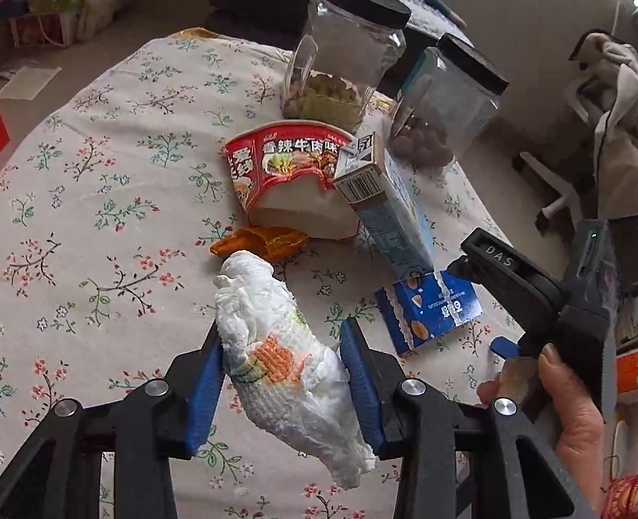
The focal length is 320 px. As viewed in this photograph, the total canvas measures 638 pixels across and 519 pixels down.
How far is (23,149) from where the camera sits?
19.8cm

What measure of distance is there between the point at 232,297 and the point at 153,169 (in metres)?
0.196

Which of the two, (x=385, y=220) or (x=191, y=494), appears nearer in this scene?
(x=191, y=494)

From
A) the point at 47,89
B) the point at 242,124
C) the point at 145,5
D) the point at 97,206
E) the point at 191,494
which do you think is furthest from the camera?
the point at 145,5

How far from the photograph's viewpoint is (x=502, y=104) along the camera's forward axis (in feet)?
3.660

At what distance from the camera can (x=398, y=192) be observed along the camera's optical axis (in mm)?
220

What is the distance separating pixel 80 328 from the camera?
0.167m

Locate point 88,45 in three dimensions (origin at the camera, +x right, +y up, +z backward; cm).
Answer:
(-73.6, 71.0, -65.4)

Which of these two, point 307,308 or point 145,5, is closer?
point 307,308

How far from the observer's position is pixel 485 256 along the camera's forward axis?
19.0 centimetres

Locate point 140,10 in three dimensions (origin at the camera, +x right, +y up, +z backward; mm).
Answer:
(-675, 992, -809)

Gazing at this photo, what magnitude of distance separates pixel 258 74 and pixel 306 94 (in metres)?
0.095

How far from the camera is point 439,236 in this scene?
328mm

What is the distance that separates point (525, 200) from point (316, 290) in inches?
46.17

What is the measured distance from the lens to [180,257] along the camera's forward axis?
21.7 cm

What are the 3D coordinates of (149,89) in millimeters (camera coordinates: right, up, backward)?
(-190, 196, -287)

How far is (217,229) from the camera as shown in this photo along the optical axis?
238 mm

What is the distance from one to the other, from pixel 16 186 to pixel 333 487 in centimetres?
36.0

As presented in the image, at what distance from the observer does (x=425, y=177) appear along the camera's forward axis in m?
0.368

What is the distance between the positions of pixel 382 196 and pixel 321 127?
101 millimetres

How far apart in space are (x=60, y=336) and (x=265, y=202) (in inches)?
7.04

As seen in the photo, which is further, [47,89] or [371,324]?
[47,89]

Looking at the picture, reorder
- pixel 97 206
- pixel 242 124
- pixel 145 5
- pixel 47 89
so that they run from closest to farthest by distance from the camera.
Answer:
pixel 97 206 < pixel 242 124 < pixel 47 89 < pixel 145 5
